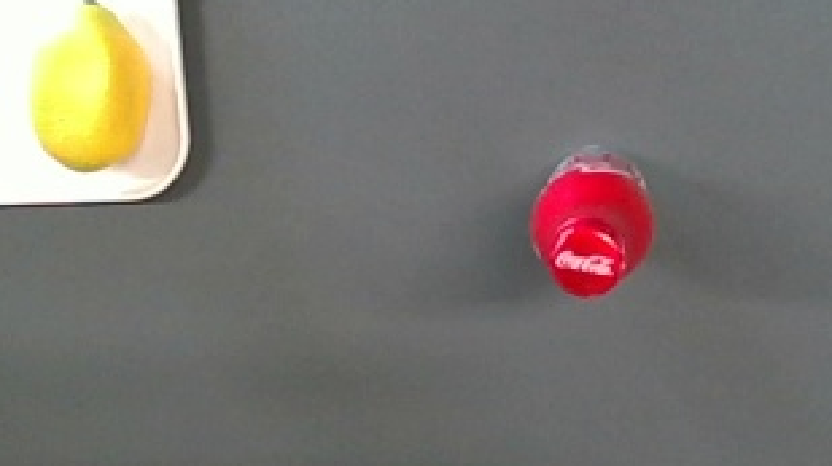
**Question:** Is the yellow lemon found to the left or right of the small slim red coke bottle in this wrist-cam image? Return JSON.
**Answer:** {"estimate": "left"}

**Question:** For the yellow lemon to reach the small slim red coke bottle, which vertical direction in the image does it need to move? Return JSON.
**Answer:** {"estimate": "down"}

